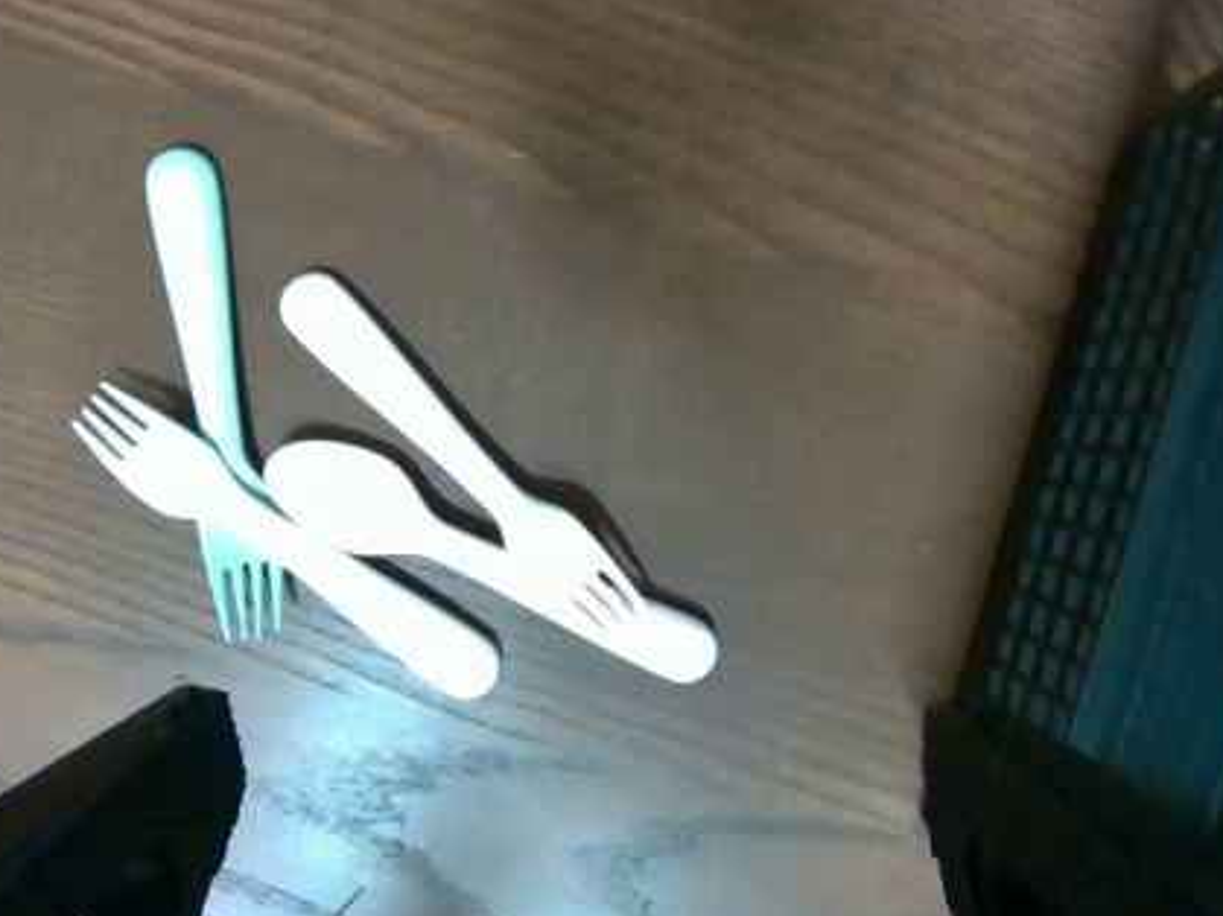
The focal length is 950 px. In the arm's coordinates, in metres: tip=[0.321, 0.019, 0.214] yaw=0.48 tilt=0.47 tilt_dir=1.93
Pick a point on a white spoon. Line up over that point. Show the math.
White spoon: pixel (345, 494)
Spot straight below the gripper: (527, 517)
Gap right in the picture ~ -0.059 m
Gap up in the picture ~ 0.006 m
Picture right, in the arm's axes = (cos(yaw), sin(yaw)) = (cos(0.48), sin(0.48)) = (0.887, 0.462)
Picture up, in the arm's axes = (-sin(yaw), cos(yaw)) = (-0.462, 0.887)
Move = gap right * picture right + gap up * picture up = -0.059 * (0.887, 0.462) + 0.006 * (-0.462, 0.887) = (-0.055, -0.022) m
Target = tip + move = (0.321, 0.019) + (-0.055, -0.022) = (0.266, -0.003) m
Distance to move = sqrt((-0.055)**2 + (-0.022)**2) = 0.059 m
Lined up before the move (within 0.02 m)? 0.059 >= 0.02, so no
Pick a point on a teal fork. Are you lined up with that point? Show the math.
Teal fork: pixel (185, 179)
Spot straight below the gripper: (527, 517)
Gap right in the picture ~ -0.112 m
Gap up in the picture ~ 0.108 m
Picture right, in the arm's axes = (cos(yaw), sin(yaw)) = (cos(0.48), sin(0.48)) = (0.887, 0.462)
Picture up, in the arm's axes = (-sin(yaw), cos(yaw)) = (-0.462, 0.887)
Move = gap right * picture right + gap up * picture up = -0.112 * (0.887, 0.462) + 0.108 * (-0.462, 0.887) = (-0.149, 0.044) m
Target = tip + move = (0.321, 0.019) + (-0.149, 0.044) = (0.172, 0.063) m
Distance to move = sqrt((-0.149)**2 + 0.044**2) = 0.155 m
Lined up (within 0.02 m)? 0.155 >= 0.02, so no
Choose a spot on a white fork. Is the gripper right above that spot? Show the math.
White fork: pixel (159, 459)
Spot straight below the gripper: (527, 517)
Gap right in the picture ~ -0.117 m
Gap up in the picture ~ 0.018 m
Picture right, in the arm's axes = (cos(yaw), sin(yaw)) = (cos(0.48), sin(0.48)) = (0.887, 0.462)
Picture up, in the arm's axes = (-sin(yaw), cos(yaw)) = (-0.462, 0.887)
Move = gap right * picture right + gap up * picture up = -0.117 * (0.887, 0.462) + 0.018 * (-0.462, 0.887) = (-0.112, -0.038) m
Target = tip + move = (0.321, 0.019) + (-0.112, -0.038) = (0.209, -0.019) m
Distance to move = sqrt((-0.112)**2 + (-0.038)**2) = 0.118 m
Lined up (within 0.02 m)? 0.118 >= 0.02, so no
